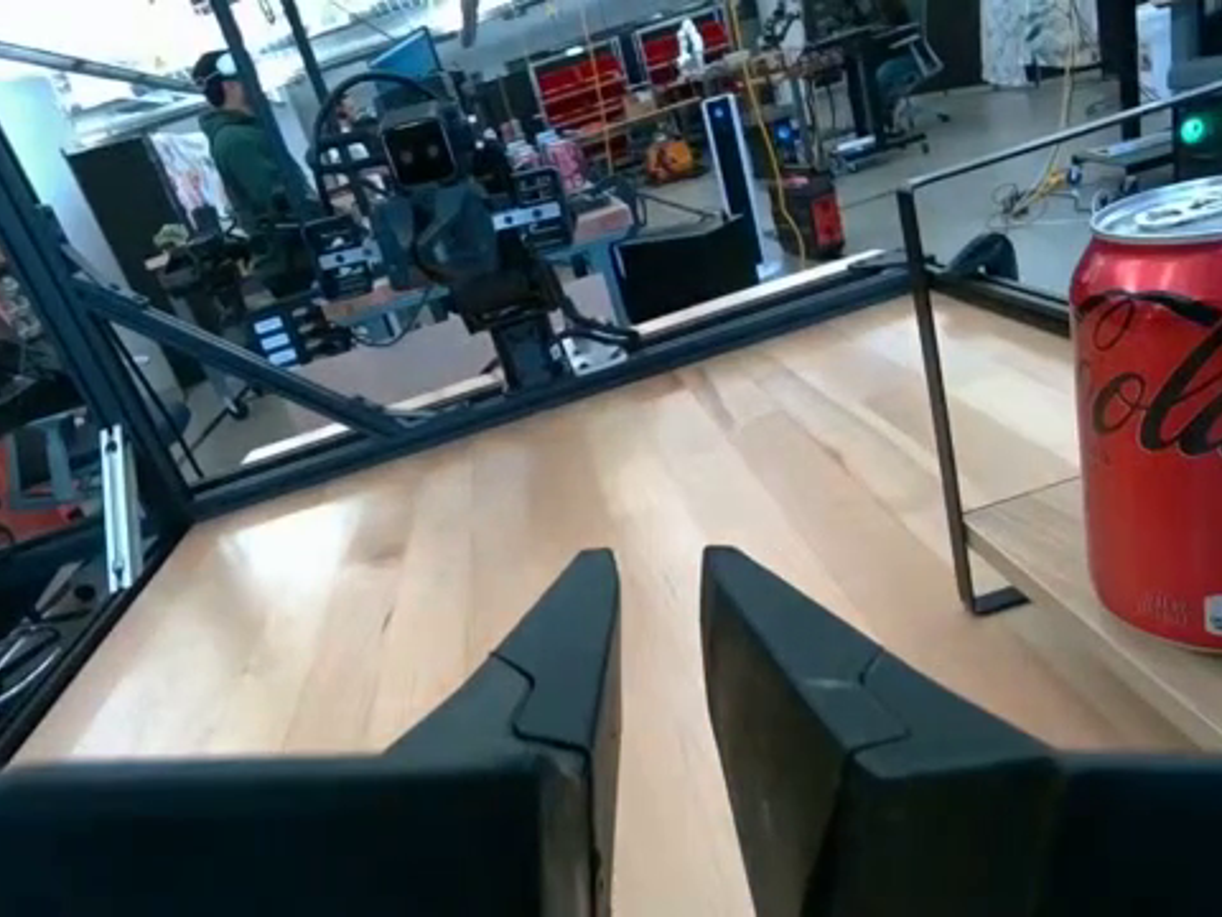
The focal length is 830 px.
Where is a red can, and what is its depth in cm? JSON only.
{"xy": [1210, 258], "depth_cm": 18.9}
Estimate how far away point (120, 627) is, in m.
0.597
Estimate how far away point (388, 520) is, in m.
0.629
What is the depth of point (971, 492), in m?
0.424
